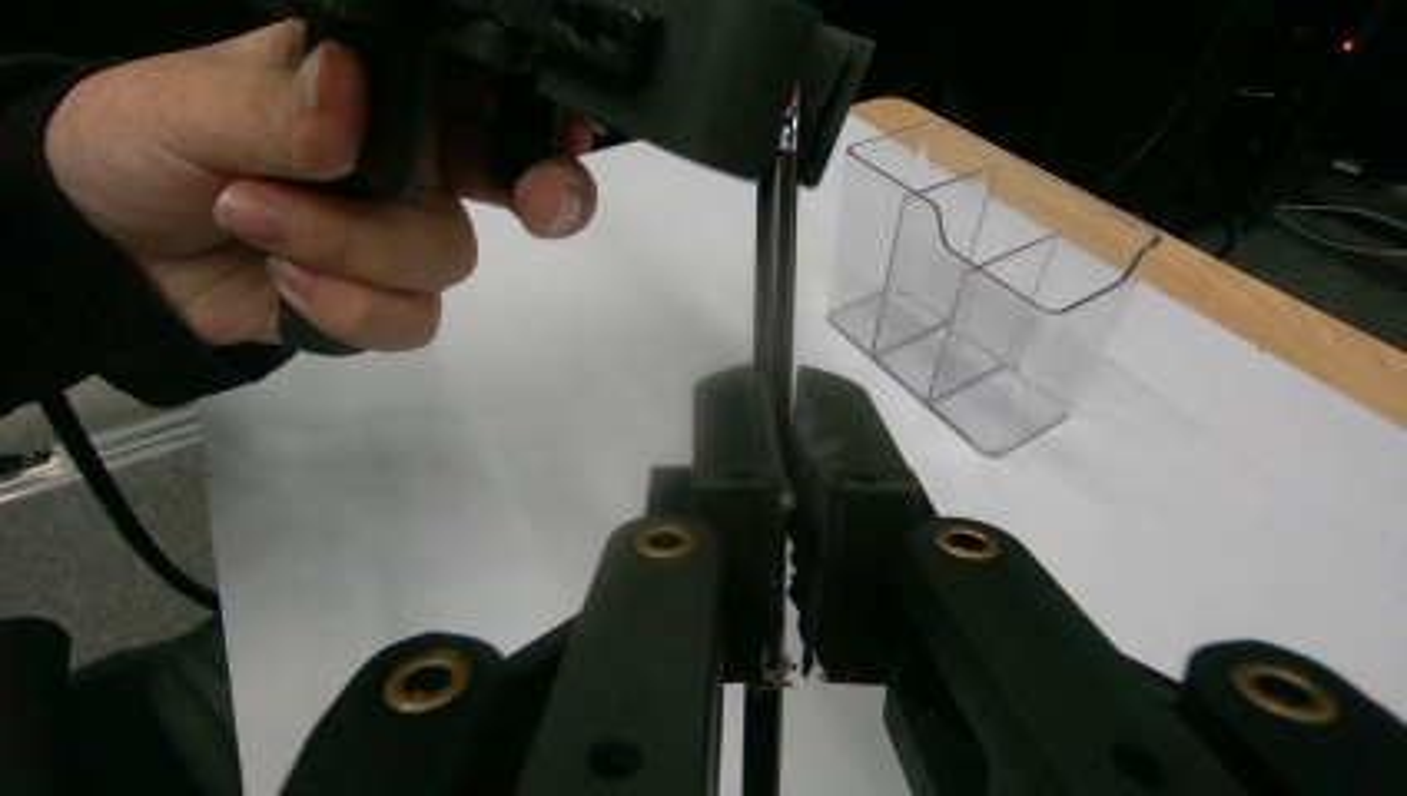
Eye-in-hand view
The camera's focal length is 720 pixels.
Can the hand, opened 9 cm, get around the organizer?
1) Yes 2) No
2
